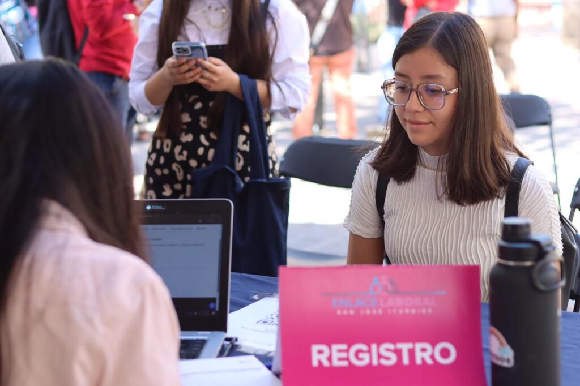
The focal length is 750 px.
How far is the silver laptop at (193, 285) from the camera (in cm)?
155.9
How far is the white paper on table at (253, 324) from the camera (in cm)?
162.5
